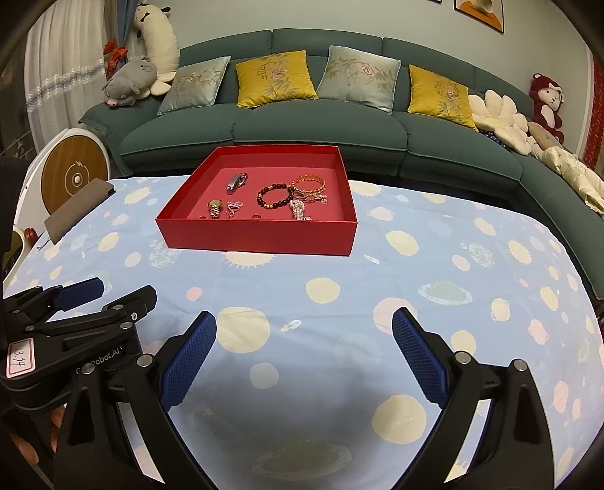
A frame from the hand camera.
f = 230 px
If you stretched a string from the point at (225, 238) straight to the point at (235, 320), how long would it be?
9.8 cm
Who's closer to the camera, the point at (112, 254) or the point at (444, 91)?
the point at (112, 254)
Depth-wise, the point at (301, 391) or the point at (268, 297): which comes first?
the point at (301, 391)
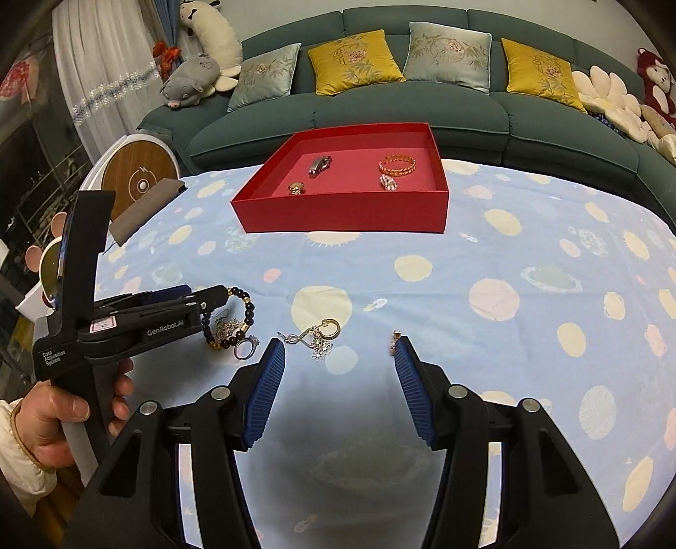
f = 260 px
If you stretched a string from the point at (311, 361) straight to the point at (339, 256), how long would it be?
11.0 cm
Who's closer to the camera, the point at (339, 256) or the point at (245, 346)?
the point at (245, 346)
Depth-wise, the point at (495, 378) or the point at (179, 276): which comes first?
the point at (495, 378)
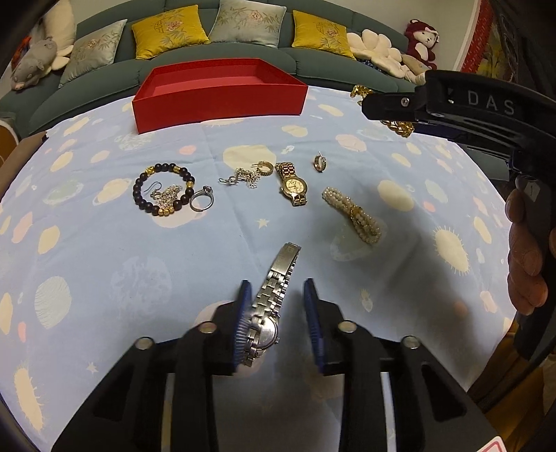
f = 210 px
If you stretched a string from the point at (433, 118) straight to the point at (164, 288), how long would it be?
18.4 cm
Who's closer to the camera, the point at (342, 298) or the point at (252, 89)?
the point at (342, 298)
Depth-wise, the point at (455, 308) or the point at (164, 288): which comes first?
the point at (164, 288)
